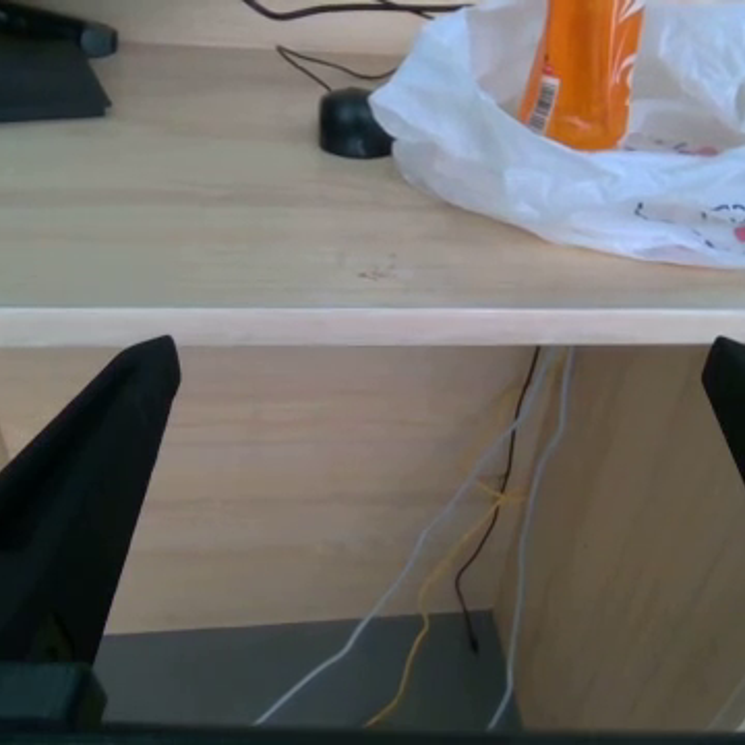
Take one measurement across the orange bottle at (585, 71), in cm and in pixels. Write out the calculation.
True span ≈ 5.6 cm
Edges: (535, 63), (630, 78)
Span in pixels = √((630 − 535)² + (78 − 63)²) = 96 px
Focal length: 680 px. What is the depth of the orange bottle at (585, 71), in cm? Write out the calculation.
Depth = focal length × true span / span in pixels = 680 × 5.6 / 96 = 39.7 cm
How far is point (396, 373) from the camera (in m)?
0.886
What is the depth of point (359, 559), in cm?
112.3
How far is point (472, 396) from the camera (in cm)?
92.0
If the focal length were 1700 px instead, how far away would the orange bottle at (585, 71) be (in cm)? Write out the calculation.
Depth = focal length × true span / span in pixels = 1700 × 5.6 / 96 = 99.2 cm
